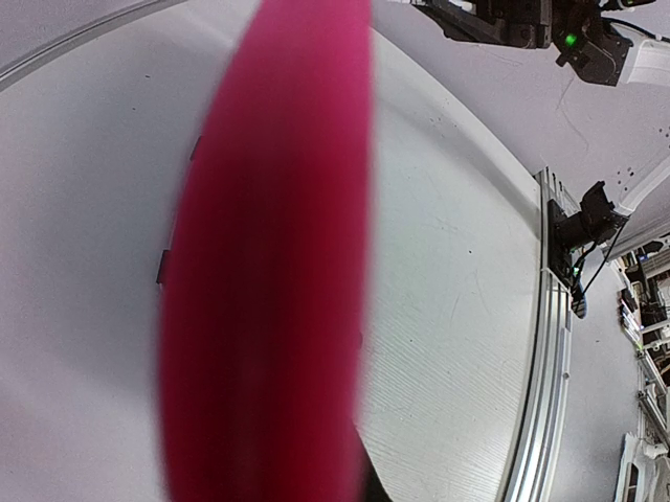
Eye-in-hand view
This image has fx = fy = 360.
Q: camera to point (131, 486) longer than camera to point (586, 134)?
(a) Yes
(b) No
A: b
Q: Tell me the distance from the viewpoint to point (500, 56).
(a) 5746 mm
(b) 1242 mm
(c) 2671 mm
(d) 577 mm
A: d
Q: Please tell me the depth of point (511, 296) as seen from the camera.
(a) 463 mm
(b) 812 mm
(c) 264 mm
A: a
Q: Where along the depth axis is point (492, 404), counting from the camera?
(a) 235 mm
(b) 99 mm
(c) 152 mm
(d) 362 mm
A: d
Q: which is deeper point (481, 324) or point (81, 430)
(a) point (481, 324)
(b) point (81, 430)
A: a
